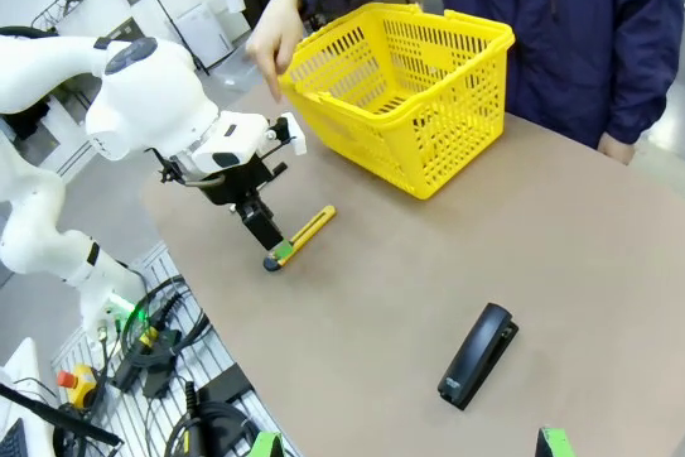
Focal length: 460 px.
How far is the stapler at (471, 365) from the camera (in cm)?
48.9
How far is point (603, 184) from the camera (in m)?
0.601
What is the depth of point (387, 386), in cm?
54.1
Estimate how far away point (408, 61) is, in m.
0.758
